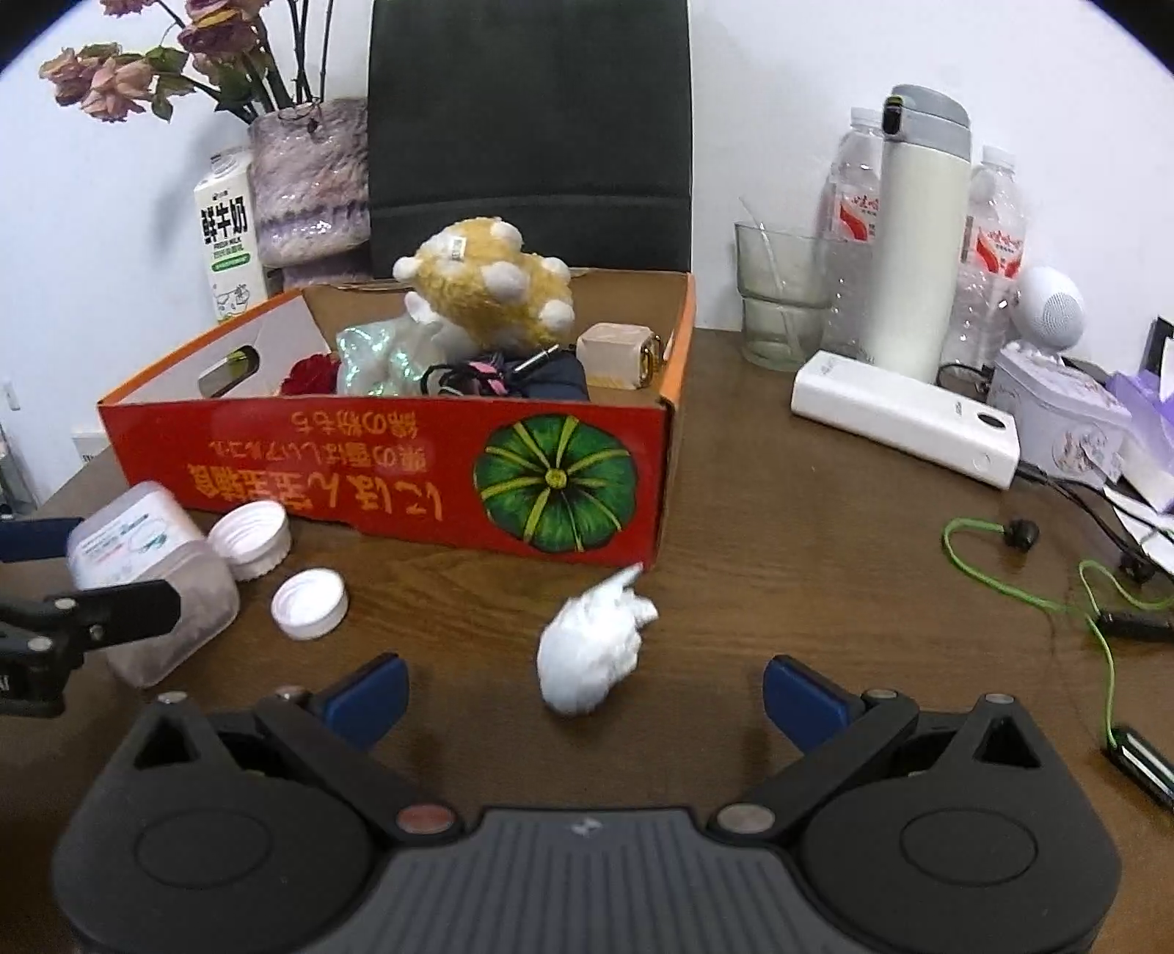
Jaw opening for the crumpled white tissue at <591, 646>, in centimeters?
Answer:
2.9 centimeters
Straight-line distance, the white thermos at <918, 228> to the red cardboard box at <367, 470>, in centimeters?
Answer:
35.2 centimeters
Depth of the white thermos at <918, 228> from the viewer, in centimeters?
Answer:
26.6 centimeters
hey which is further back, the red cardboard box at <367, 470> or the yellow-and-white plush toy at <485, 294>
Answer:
The yellow-and-white plush toy
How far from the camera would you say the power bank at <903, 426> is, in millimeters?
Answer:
280 millimeters
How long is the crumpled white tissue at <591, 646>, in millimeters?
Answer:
43 millimeters
